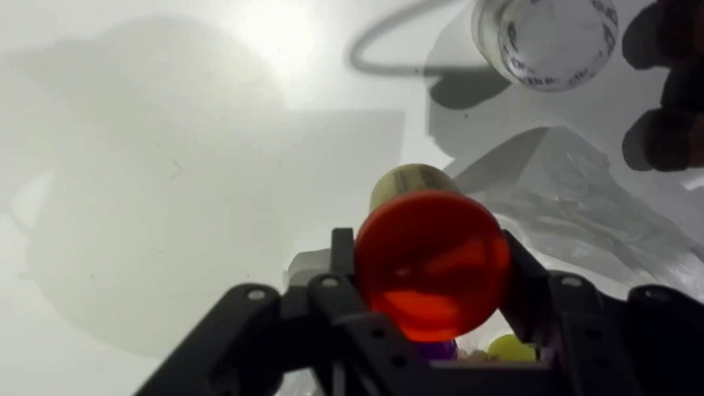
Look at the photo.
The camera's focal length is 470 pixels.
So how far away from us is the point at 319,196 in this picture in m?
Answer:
0.31
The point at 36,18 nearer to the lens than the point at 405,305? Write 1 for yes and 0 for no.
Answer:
0
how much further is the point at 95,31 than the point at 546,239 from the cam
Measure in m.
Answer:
0.04
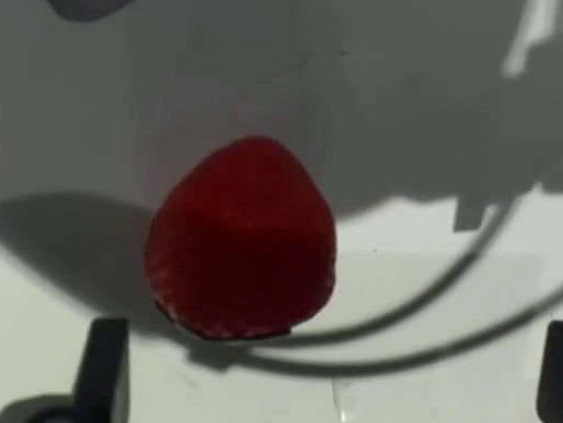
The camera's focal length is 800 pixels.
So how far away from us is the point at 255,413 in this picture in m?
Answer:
0.24
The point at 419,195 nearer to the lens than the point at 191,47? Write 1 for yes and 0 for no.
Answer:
0
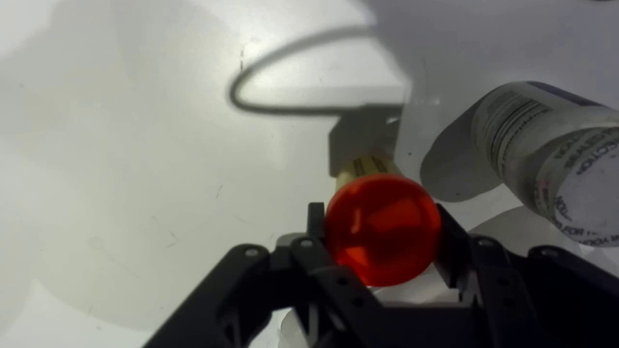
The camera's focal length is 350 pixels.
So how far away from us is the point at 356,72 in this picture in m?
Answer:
0.19
